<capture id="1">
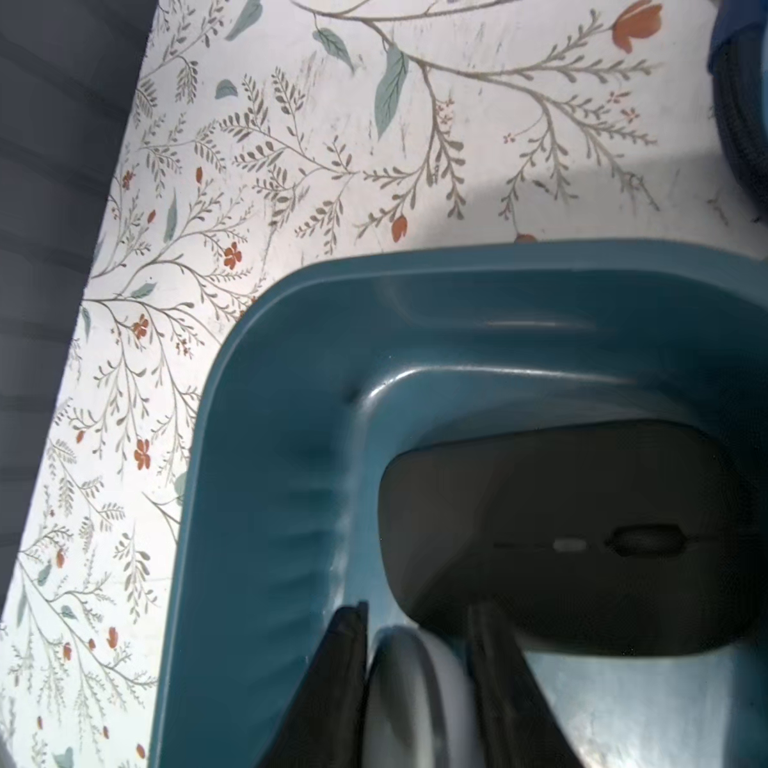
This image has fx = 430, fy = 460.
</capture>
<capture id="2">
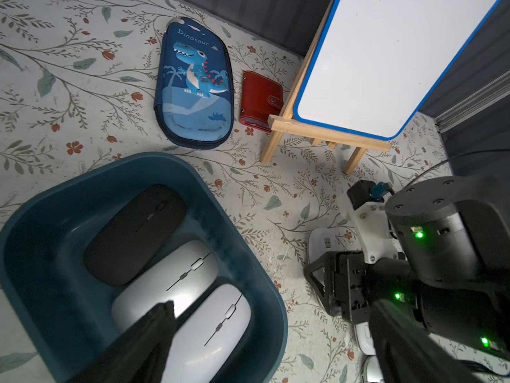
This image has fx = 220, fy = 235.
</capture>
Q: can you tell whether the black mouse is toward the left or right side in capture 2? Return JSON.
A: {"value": "left"}
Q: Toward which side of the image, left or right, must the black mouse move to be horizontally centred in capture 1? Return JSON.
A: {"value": "left"}
